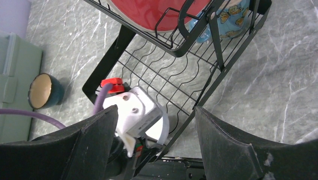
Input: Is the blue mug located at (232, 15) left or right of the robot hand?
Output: right
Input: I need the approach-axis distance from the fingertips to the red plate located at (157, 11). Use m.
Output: ~0.079 metres
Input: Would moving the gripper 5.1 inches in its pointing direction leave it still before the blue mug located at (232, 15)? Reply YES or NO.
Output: YES
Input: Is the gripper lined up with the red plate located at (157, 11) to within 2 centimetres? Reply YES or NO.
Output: NO
